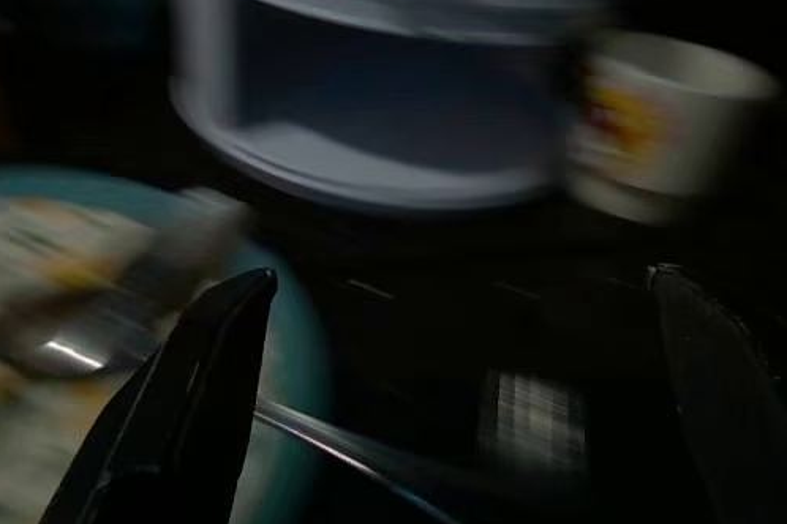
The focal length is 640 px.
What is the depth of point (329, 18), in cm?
28.8
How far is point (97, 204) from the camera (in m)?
0.245
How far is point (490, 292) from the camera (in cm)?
27.8
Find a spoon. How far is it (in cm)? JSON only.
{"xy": [84, 329], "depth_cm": 19.1}
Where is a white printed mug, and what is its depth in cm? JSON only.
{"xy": [661, 122], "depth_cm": 32.8}
